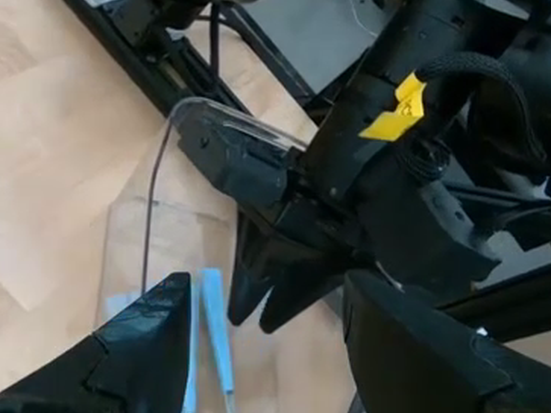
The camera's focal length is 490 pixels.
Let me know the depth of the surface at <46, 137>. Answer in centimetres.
34.0 cm.
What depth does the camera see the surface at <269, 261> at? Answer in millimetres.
262 mm.
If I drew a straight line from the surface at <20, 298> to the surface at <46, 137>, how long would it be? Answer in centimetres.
12.3 cm.
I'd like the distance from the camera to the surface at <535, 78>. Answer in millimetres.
213 mm.
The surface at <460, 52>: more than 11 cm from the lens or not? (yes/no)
Yes.
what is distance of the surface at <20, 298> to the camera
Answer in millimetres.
279 mm.
